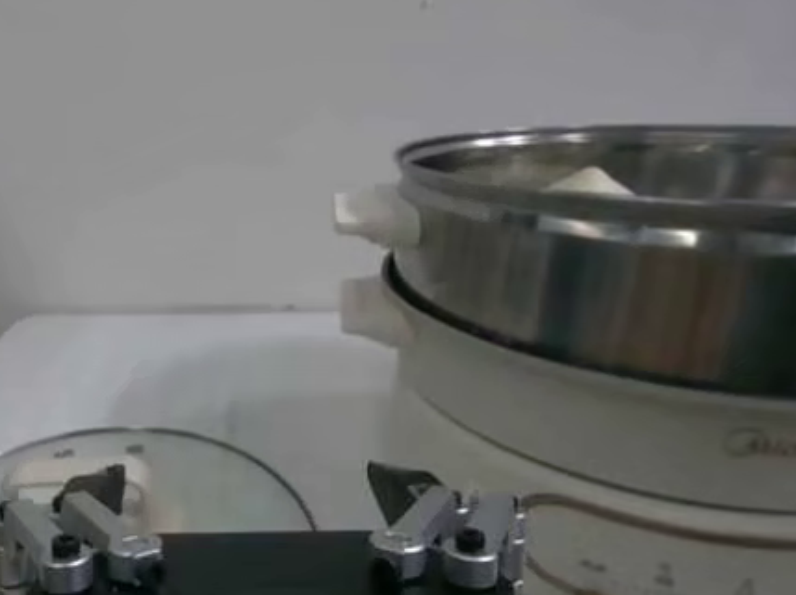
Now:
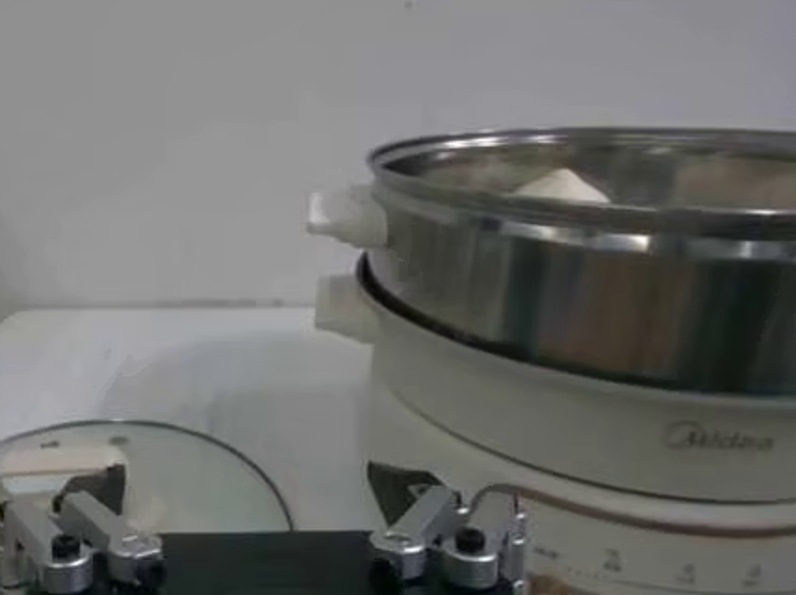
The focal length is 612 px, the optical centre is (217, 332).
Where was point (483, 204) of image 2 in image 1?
[518, 200]
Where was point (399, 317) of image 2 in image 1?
[433, 320]
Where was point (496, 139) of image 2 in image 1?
[526, 138]
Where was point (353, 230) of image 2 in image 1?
[383, 229]
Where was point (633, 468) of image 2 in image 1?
[687, 476]
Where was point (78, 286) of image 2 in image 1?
[87, 290]
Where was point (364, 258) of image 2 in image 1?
[390, 259]
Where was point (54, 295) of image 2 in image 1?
[62, 300]
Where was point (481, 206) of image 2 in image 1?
[516, 202]
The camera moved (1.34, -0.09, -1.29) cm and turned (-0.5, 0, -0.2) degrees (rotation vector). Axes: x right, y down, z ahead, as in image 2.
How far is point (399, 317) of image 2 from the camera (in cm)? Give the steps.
Match in image 1: (433, 320)
Lens distortion: small
With the camera's turn undone = (433, 320) rotated by (0.5, 0, 0.2) degrees = (433, 315)
Shift in x = 433 − 399 = 34 px
Pixels from centre = 433 − 217 = 216 px
Depth = (focal length × move right − pixels from centre × move ahead) / shift = (612 × 1.34 − 216 × (-1.29)) / 34 = (820.08 − (-278.64)) / 34 = 1098.72 / 34 = 32.3 cm
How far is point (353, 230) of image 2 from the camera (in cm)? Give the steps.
Match in image 1: (383, 229)
Lens distortion: small
With the camera's turn undone = (383, 229) rotated by (0.5, 0, 0.2) degrees = (384, 224)
Shift in x = 384 − 353 = 31 px
Pixels from centre = 384 − 217 = 167 px
Depth = (focal length × move right − pixels from centre × move ahead) / shift = (612 × 1.34 − 167 × (-1.29)) / 31 = (820.08 − (-215.43)) / 31 = 1035.51 / 31 = 33.4 cm
